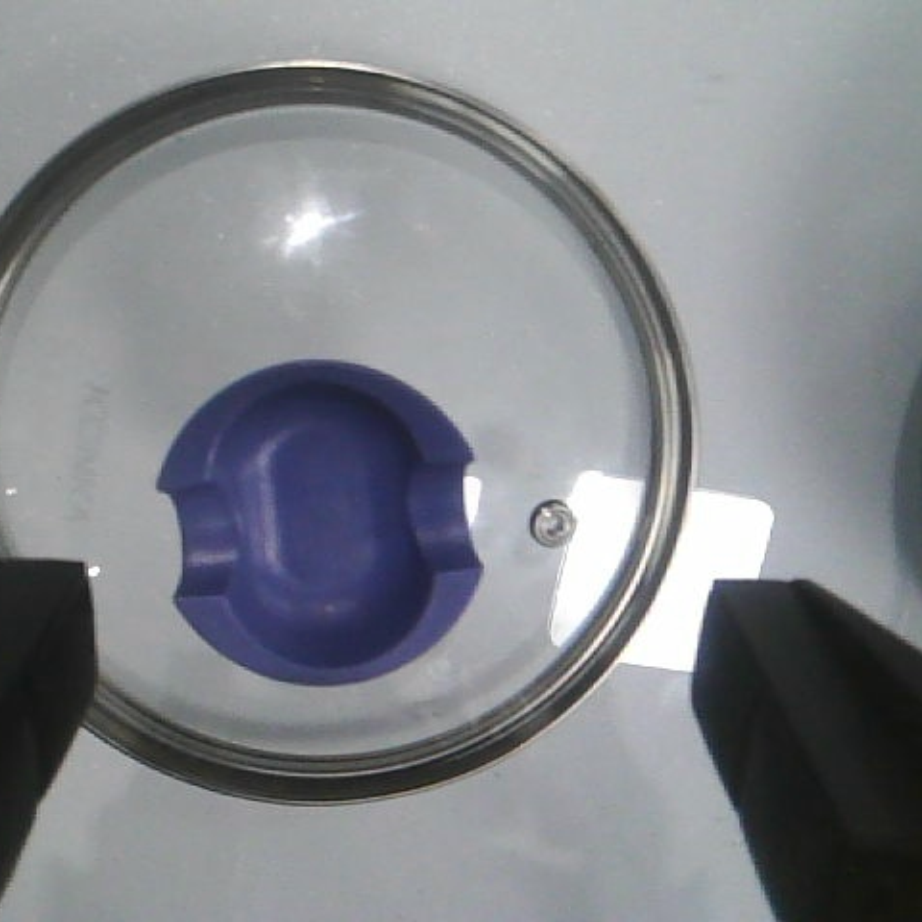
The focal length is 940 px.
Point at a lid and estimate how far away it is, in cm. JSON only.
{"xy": [446, 450], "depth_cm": 16.5}
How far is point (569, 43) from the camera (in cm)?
20.6
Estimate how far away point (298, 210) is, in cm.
21.0
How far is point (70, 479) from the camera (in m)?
0.220
